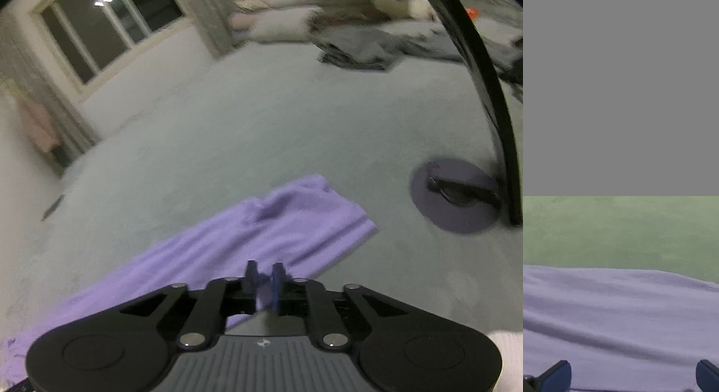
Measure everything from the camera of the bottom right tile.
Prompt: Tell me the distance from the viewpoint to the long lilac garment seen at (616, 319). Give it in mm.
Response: roughly 210 millimeters

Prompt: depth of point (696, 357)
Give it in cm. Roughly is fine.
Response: roughly 19 centimeters

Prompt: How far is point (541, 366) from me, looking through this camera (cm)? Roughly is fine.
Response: roughly 17 centimeters

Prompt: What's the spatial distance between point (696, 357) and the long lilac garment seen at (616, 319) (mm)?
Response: roughly 79 millimeters

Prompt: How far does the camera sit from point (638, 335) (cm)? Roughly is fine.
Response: roughly 20 centimeters

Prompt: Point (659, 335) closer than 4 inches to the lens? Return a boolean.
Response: false

